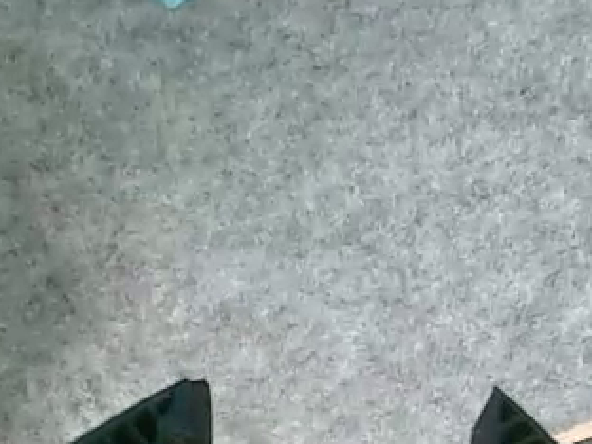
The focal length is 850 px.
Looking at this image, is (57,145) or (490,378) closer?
(57,145)

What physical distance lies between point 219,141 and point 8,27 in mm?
55

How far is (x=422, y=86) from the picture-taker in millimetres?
209

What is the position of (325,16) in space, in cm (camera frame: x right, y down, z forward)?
(0.7, -4.8, 20.2)

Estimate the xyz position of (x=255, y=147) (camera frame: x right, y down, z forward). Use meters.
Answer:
(-0.010, -0.018, 0.211)

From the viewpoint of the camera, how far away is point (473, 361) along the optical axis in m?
0.236

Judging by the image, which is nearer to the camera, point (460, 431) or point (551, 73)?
point (551, 73)

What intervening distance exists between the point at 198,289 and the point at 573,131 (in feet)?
0.335

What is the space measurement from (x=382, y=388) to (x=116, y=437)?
13.5 cm

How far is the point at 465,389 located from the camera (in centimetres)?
23.9

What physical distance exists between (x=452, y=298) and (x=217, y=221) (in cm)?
6.6

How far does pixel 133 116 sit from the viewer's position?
0.679 feet

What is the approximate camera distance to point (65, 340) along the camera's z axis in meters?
0.228

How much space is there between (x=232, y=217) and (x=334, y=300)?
1.42 inches

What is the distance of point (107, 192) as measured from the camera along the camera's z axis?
213mm

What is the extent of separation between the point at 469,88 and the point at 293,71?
43 mm

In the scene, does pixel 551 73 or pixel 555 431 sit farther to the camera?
pixel 555 431

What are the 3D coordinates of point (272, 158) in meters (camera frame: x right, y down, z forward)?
(-0.006, -0.016, 0.213)

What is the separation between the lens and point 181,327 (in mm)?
227

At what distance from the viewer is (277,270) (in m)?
0.223

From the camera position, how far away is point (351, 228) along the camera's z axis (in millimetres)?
220
